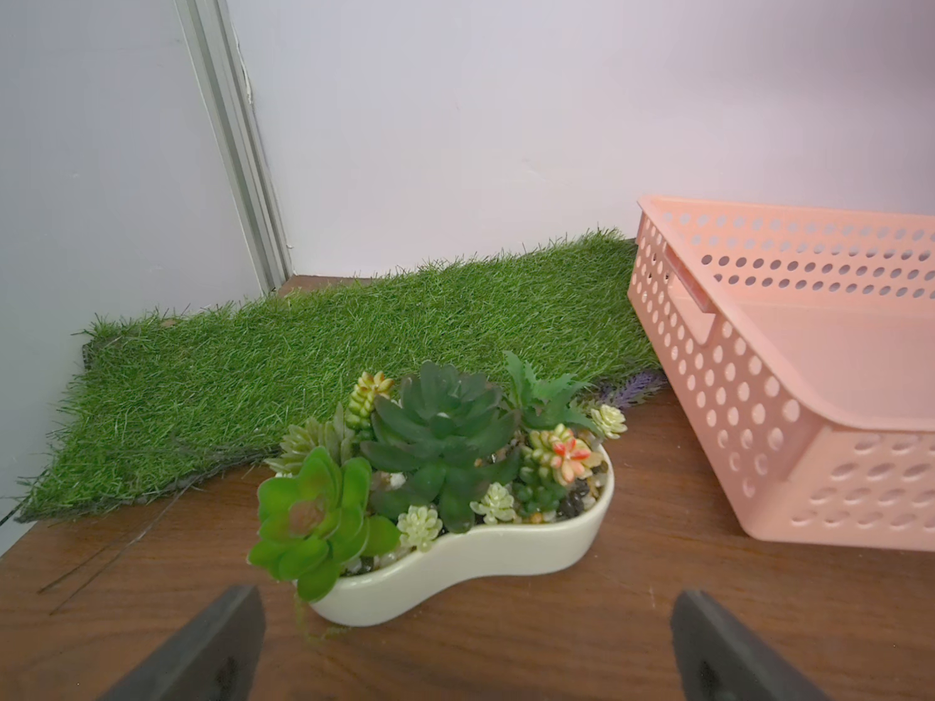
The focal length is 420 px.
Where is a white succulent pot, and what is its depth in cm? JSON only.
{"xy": [505, 548], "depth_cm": 19.9}
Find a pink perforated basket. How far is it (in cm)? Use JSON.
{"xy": [857, 341], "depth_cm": 35.2}
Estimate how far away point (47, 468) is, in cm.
26.6
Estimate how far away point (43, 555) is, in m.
0.231
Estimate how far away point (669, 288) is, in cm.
30.0
